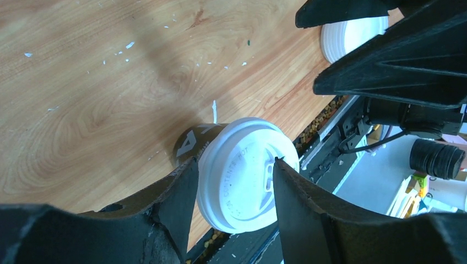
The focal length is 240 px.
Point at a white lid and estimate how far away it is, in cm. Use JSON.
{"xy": [235, 193], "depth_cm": 16.3}
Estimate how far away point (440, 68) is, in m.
0.121
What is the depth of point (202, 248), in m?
0.303
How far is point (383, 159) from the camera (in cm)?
55.2
